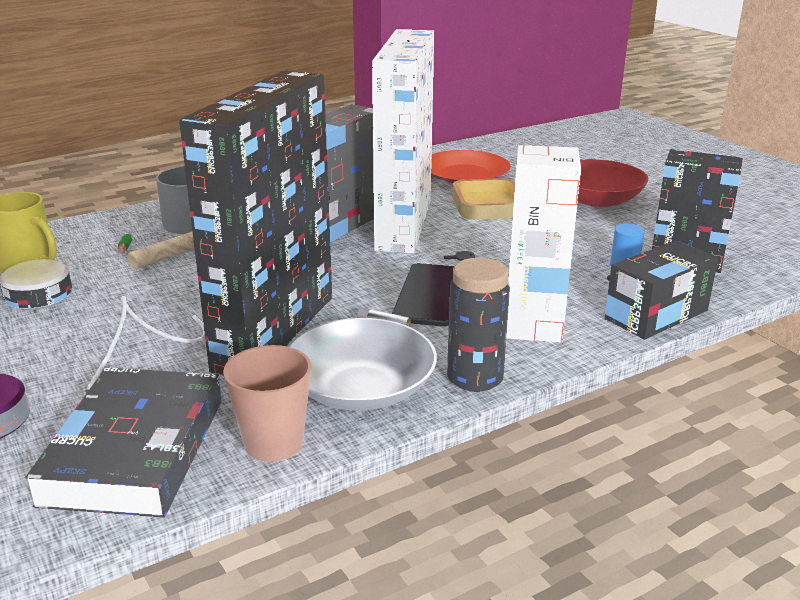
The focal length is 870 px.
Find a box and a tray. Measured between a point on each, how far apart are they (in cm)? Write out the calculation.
Box: pixel (402, 138), depth ≈ 118.9 cm
Tray: pixel (484, 198), depth ≈ 145.1 cm
Gap in the image plane ≈ 14.6 cm
Depth gap = 145.1 − 118.9 = 26.2 cm
Distance = √(gap in the image plane² + depth gap²) = √(14.6² + 26.2²) = 30.0 cm
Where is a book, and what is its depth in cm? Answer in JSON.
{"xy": [127, 443], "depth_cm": 82.1}
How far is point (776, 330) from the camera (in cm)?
234.2
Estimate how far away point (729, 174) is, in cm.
115.3
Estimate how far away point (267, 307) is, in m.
0.980
